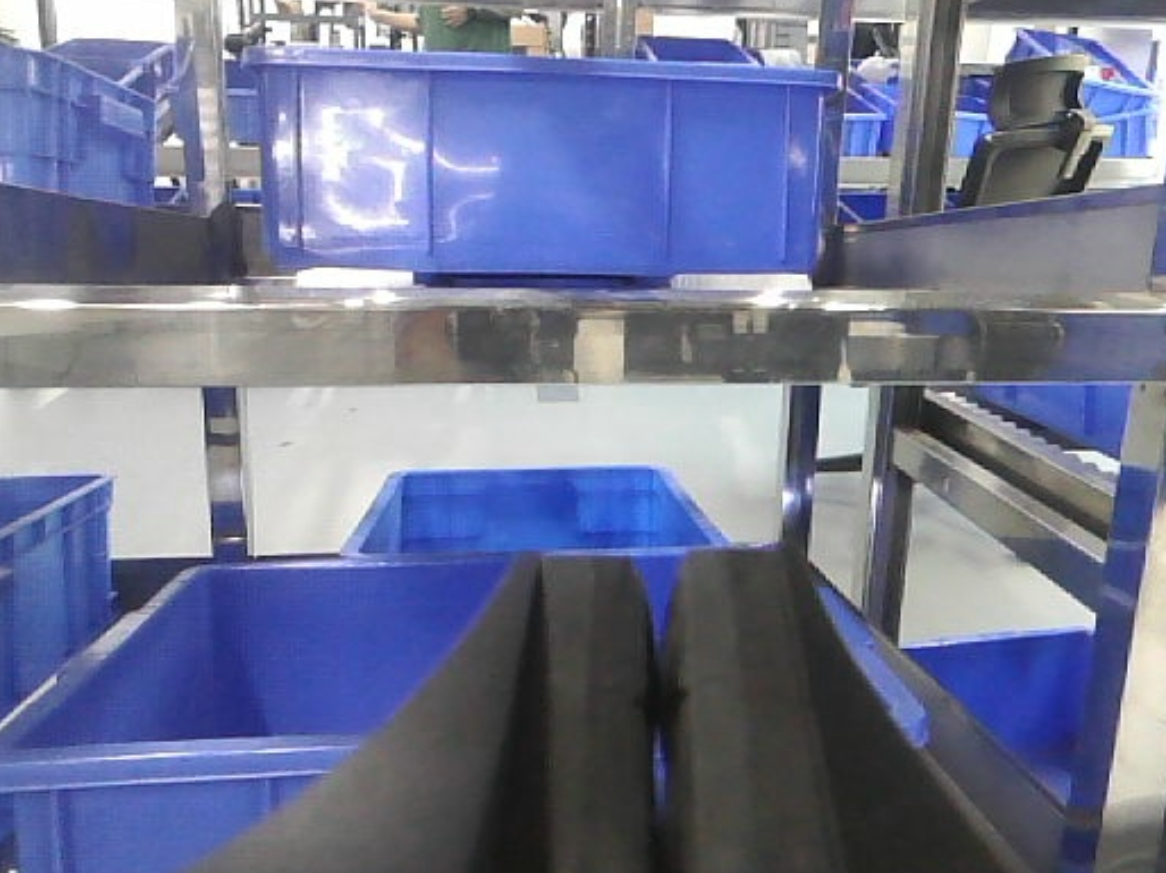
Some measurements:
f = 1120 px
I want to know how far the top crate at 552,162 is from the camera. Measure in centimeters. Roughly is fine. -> 87 centimeters
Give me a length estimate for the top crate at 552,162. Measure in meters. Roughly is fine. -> 0.43 meters
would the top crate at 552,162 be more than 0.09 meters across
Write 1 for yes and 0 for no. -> 1
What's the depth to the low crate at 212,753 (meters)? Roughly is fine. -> 0.54 meters
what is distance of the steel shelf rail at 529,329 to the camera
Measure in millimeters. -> 495 millimeters
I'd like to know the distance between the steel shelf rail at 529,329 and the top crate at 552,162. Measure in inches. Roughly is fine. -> 16 inches
